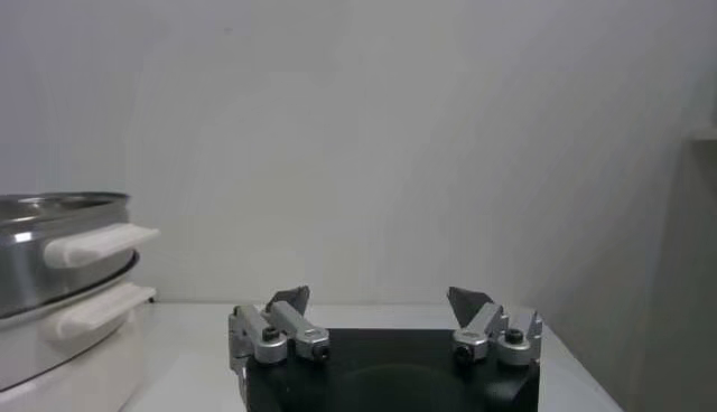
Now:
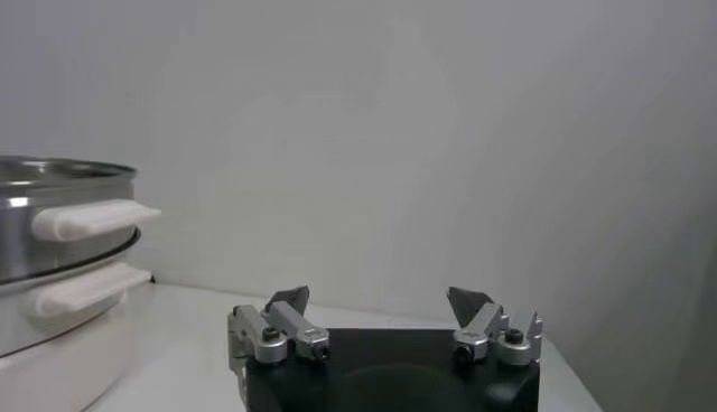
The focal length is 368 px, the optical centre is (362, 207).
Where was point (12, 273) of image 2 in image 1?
[26, 302]
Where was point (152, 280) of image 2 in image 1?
[152, 299]
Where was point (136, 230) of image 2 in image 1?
[134, 252]
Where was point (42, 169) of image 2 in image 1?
[36, 205]
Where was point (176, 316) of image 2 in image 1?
[182, 329]
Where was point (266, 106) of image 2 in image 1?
[246, 120]
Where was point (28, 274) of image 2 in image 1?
[41, 302]
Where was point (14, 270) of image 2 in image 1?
[27, 299]
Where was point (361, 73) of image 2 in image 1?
[333, 79]
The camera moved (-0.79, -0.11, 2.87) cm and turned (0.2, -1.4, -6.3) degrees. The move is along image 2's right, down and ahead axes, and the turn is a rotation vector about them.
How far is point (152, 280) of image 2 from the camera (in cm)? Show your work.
Match in image 1: (152, 299)
Lens distortion: small
Corrected for the turn = (152, 299) rotated by (-0.2, 1.4, 6.3) degrees = (155, 276)
Parallax in y = 276 - 280 = -4 px, too small to triangulate
Depth by eye ~ 65.4 cm
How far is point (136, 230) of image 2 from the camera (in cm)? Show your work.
Match in image 1: (134, 252)
Lens distortion: small
Corrected for the turn = (134, 252) rotated by (-0.2, 1.4, 6.3) degrees = (143, 228)
Parallax in x = 143 - 136 = 7 px, too small to triangulate
Depth by eye ~ 40.9 cm
